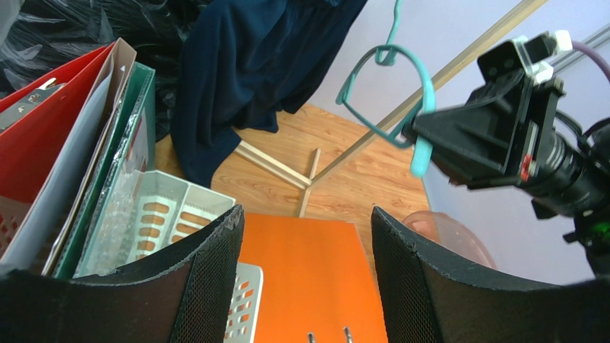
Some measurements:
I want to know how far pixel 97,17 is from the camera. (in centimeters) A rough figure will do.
approximately 34 cm
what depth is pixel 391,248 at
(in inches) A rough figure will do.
approximately 4 in
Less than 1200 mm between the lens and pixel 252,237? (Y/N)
Y
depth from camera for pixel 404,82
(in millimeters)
approximately 903 mm
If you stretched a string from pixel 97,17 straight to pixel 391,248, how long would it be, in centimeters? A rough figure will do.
approximately 40 cm
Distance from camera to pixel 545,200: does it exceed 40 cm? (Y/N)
N
